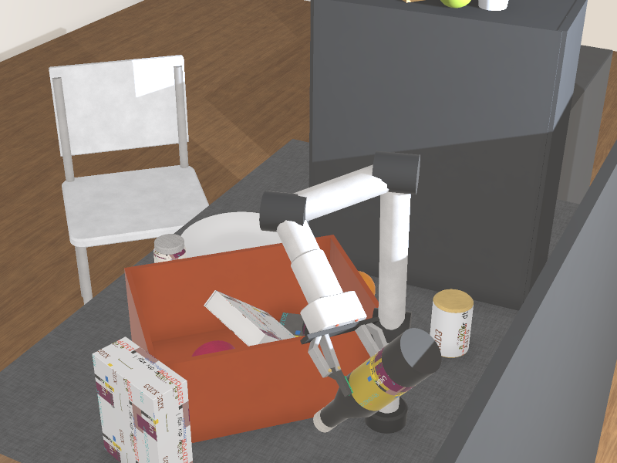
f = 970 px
What's farther from the viewpoint: the can at (x=452, y=322) or the bottle at (x=383, y=378)? -> the can
How far is the surface at (x=173, y=29) beyond the book at (x=246, y=320) as seen from the camera (m)? -> about 4.28 m
Give the depth of the box at (x=141, y=406) relative to the camera. Give it in m. -> about 1.43 m
From where the camera sits, does the surface at (x=72, y=95) lie nearer than the surface at (x=538, y=149)? -> no
